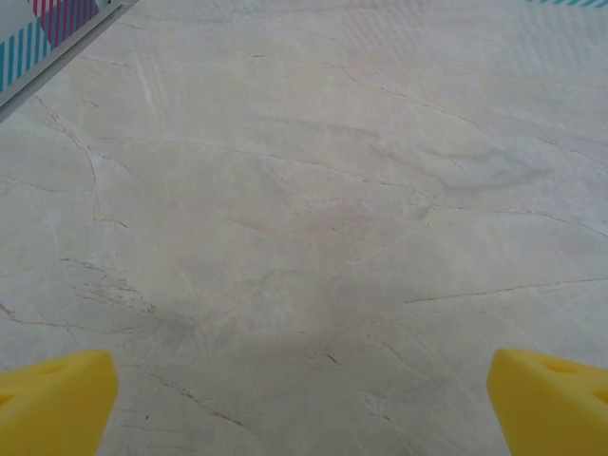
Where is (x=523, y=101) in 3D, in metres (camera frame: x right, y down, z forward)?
(0.152, -0.086, 0.248)

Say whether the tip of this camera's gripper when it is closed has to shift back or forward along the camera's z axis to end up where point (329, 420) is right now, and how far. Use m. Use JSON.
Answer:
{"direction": "forward", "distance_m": 0.037}

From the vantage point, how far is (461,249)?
17.4cm

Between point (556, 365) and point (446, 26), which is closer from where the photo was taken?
point (556, 365)

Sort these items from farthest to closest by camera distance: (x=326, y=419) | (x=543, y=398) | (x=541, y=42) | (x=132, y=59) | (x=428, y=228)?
(x=541, y=42) → (x=132, y=59) → (x=428, y=228) → (x=326, y=419) → (x=543, y=398)

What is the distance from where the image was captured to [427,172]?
0.205m

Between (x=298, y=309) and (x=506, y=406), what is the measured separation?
85 mm

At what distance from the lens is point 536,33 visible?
307 millimetres

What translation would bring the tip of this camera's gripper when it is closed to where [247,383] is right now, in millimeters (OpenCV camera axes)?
(-20, 22, 44)

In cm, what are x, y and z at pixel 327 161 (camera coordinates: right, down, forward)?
(1.6, -3.8, 21.0)

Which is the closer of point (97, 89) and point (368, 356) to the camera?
point (368, 356)

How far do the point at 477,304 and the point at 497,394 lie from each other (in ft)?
0.240

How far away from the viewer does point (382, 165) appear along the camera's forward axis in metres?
0.208

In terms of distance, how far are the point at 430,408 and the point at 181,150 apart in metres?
0.177

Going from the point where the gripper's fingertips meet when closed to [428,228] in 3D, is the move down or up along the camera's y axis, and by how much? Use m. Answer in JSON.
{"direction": "up", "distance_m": 0.036}

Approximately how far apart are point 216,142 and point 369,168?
8.9cm

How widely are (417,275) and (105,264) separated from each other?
140 millimetres

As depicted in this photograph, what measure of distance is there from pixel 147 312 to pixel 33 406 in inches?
3.49

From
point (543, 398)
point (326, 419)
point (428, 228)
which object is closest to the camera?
point (543, 398)

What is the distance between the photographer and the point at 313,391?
0.445ft

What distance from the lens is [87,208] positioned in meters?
0.186

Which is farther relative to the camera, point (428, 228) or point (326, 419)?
point (428, 228)

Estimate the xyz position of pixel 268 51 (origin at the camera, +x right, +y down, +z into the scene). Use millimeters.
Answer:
(-23, -134, 281)

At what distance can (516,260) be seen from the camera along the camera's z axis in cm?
17.1

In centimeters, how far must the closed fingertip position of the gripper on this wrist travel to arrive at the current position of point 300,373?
5.1

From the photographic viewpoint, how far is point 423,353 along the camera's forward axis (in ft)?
0.474

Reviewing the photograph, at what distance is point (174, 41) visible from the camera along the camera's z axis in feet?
0.948
